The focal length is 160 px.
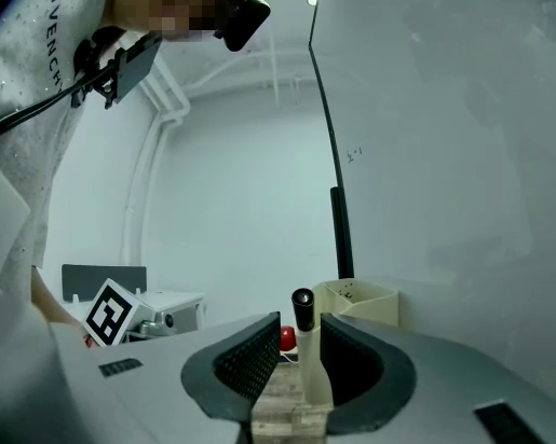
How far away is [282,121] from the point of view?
1828mm

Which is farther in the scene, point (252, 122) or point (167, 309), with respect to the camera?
point (252, 122)

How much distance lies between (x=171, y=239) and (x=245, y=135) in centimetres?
148.0

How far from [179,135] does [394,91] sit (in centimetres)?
258.8

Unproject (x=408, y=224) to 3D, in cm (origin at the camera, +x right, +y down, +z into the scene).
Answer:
(11.9, 0.1, 12.3)

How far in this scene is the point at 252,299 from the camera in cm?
152.4

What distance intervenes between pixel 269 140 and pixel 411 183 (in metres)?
1.92

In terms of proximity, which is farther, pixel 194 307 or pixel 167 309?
pixel 194 307

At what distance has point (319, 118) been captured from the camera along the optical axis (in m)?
1.79

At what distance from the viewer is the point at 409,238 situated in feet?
0.40

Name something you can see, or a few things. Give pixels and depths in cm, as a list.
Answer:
- whiteboard marker (311, 371): 12.0 cm

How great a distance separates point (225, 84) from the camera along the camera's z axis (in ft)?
5.93

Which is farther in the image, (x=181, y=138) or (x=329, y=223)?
(x=181, y=138)

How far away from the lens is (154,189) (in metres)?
1.77

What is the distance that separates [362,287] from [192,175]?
207.1 cm

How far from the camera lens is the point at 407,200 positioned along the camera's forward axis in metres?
0.12

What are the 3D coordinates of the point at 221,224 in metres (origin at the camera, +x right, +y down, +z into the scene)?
(-0.582, 0.025, 1.671)

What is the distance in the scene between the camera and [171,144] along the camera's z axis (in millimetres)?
1949
